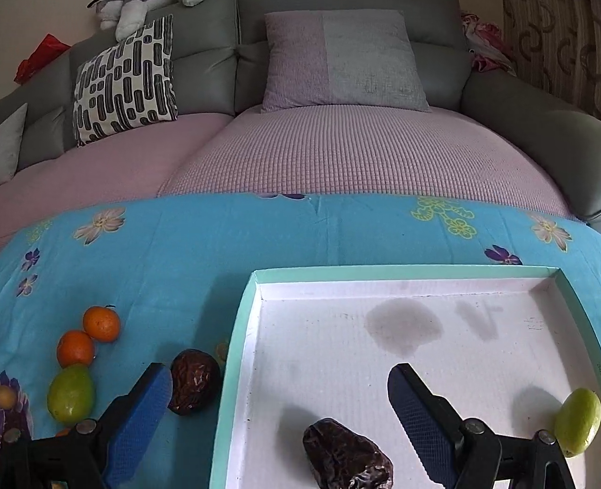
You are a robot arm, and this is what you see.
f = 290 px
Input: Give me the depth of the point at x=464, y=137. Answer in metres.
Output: 0.475 m
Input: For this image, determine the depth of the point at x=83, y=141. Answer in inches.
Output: 27.0 in
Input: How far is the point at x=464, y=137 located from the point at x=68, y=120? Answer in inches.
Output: 53.7 in
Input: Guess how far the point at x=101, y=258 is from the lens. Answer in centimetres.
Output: 27.5 cm
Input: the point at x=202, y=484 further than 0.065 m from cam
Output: yes
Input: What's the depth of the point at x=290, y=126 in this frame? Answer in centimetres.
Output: 52.4 cm
